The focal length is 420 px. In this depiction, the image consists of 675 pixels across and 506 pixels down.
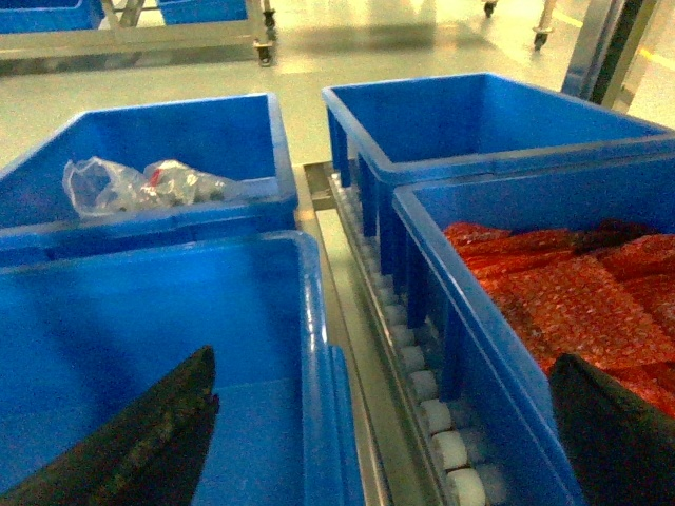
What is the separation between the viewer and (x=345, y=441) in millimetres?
199

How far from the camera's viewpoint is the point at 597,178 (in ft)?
1.508

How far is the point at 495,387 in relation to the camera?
0.285m

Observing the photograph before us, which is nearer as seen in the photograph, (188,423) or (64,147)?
(188,423)

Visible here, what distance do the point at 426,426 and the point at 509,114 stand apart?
2.033 feet

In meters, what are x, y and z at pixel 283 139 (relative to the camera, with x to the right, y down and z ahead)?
(-0.085, -0.168, 0.579)

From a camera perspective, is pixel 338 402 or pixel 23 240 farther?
pixel 23 240

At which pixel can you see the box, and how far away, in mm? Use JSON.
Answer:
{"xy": [312, 337], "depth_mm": 242}

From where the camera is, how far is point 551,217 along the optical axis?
0.474 metres

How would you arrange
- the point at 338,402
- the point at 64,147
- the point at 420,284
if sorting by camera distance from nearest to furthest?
the point at 338,402, the point at 420,284, the point at 64,147

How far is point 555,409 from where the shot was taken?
0.326ft

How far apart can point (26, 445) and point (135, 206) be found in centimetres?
31.1

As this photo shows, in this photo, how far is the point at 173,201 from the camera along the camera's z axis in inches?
23.77

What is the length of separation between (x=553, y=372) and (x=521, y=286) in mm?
302

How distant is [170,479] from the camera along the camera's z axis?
0.084 m

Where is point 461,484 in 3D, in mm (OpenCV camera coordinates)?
(95, 182, 347)

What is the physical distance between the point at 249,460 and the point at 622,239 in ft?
1.461

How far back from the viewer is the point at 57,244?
14.98 inches
